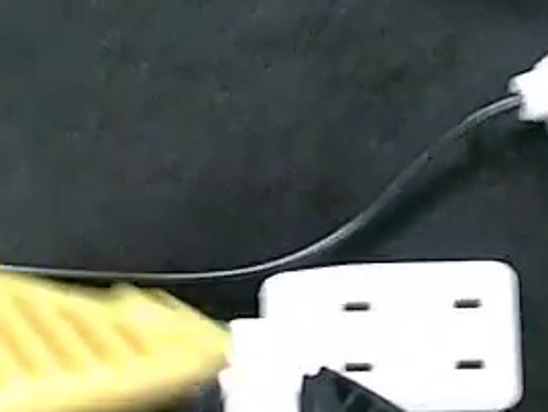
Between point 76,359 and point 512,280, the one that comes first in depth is point 76,359.
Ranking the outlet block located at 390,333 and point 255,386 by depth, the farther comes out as the outlet block located at 390,333.
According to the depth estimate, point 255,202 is 21cm from the camera.
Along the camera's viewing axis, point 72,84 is 21cm out.
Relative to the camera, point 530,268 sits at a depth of 20cm.
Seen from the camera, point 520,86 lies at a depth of 20cm.
